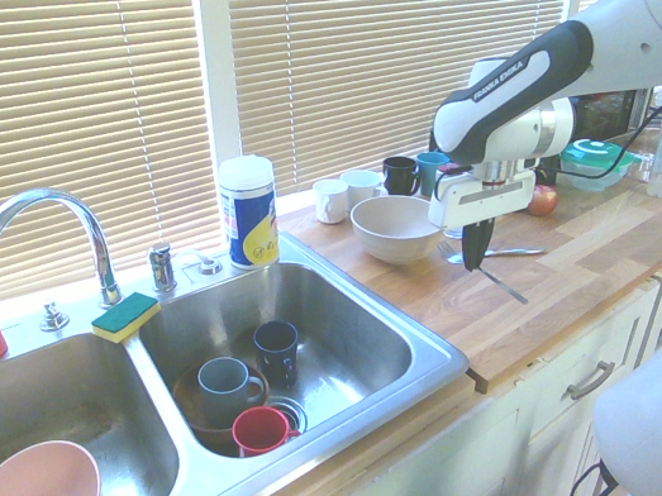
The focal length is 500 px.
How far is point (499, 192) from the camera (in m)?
0.805
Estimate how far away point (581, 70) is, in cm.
47.9
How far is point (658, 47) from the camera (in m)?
0.433
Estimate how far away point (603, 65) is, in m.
0.468
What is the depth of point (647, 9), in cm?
42.5
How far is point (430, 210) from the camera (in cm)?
78.2
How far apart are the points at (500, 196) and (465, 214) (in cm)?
7.5
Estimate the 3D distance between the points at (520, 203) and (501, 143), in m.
0.247
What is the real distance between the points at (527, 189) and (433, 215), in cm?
18.2
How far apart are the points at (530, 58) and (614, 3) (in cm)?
8.4
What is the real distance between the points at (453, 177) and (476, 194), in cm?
5.1
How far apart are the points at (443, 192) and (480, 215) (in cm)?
9.0
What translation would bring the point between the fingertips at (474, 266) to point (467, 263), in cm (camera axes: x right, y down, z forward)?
-1.1, -0.4, -0.1
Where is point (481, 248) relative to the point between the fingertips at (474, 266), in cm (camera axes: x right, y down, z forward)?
0.4, -3.3, -2.3
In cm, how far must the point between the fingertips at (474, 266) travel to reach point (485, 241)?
5.3
